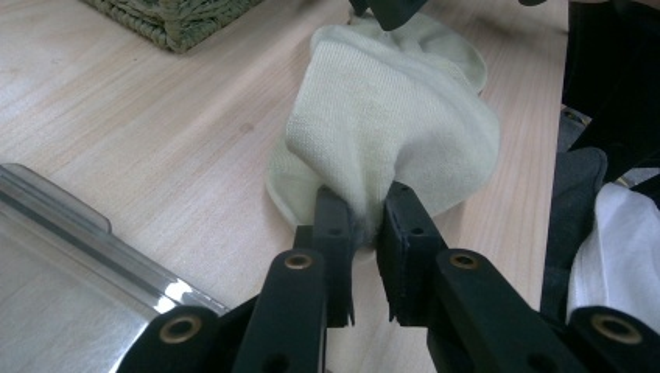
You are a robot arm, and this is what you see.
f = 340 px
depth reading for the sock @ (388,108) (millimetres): 98
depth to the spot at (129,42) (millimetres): 159
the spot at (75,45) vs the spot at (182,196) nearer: spot at (182,196)
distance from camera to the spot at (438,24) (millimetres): 236
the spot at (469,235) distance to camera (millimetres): 156
